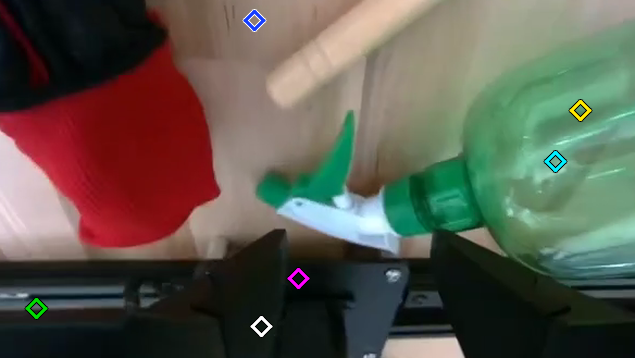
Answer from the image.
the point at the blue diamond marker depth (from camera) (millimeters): 141
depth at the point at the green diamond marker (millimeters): 225
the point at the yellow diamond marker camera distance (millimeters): 113
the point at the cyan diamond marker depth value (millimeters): 113
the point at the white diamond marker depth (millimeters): 80
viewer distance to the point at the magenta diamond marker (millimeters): 208
